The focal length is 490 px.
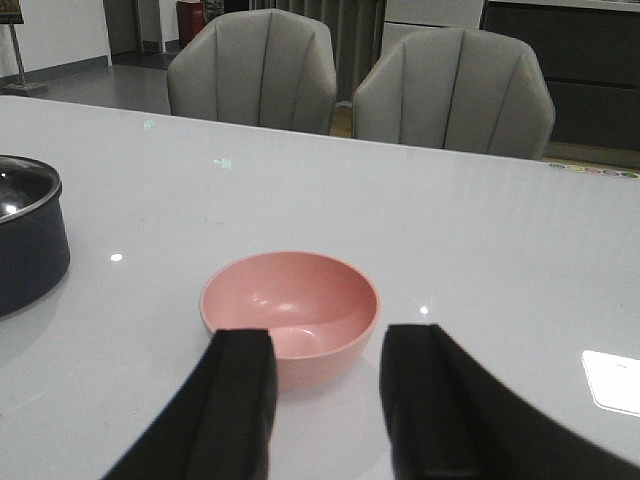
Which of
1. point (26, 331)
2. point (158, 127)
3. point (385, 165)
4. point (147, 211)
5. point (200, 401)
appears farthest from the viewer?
point (158, 127)

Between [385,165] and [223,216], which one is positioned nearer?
[223,216]

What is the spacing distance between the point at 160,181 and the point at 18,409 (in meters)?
0.403

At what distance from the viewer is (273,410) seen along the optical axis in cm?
11.4

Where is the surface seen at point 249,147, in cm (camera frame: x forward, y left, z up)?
(84.0, 11.5, 13.8)

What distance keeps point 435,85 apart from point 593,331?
0.962m

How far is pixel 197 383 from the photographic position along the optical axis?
0.099m

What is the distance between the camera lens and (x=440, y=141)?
1.324 m

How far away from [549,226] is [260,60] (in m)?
1.023

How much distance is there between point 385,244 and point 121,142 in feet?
1.667

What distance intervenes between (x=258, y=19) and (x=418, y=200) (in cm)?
94.8

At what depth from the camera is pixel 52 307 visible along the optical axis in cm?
43.7

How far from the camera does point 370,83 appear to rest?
1241mm

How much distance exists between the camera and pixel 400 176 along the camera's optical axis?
0.760m

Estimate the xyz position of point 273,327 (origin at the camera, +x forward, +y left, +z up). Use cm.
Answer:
(41.6, 3.7, -8.4)

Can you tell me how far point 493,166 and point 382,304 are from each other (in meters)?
0.457

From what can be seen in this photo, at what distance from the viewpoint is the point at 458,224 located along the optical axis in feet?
2.051

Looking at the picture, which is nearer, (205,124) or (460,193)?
(460,193)

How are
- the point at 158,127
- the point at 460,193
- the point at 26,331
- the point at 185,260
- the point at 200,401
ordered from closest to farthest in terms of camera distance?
the point at 200,401
the point at 26,331
the point at 185,260
the point at 460,193
the point at 158,127

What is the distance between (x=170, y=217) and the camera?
0.600m

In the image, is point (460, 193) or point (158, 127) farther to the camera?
point (158, 127)

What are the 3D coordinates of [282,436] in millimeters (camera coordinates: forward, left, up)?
(329, 23, -138)

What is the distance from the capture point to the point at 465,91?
127.3 cm
